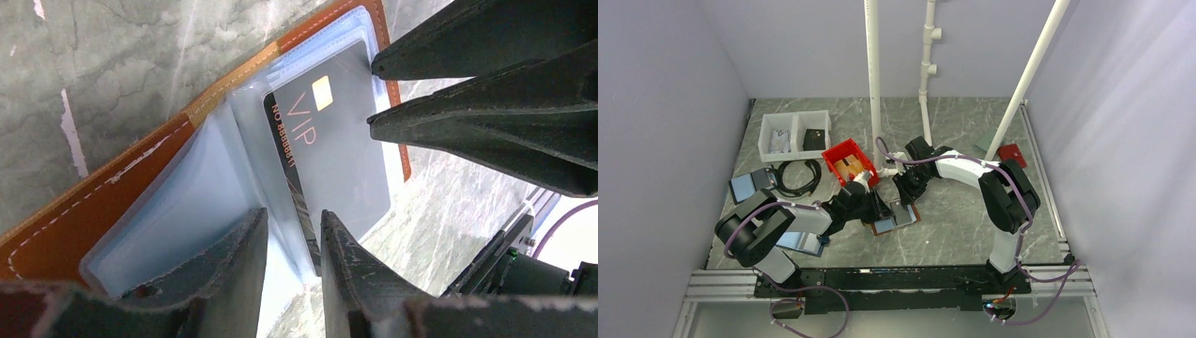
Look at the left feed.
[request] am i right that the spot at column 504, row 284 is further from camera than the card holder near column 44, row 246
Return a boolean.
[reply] true
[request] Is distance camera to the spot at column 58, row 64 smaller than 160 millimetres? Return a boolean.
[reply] true
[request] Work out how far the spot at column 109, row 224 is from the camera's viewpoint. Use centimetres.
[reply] 11.1 centimetres
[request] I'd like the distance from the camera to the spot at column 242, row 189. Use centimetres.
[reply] 13.8 centimetres
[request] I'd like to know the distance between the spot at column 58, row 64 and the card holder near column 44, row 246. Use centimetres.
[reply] 4.5 centimetres
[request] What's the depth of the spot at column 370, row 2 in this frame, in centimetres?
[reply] 17.1 centimetres
